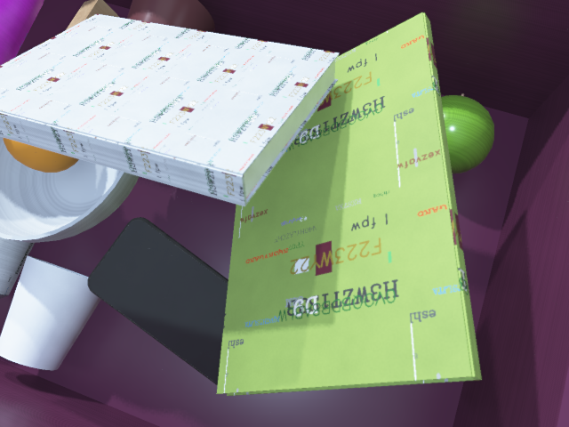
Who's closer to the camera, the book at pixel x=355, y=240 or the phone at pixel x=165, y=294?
the book
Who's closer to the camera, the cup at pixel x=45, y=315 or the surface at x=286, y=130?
the surface at x=286, y=130
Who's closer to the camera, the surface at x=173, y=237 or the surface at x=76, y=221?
the surface at x=76, y=221
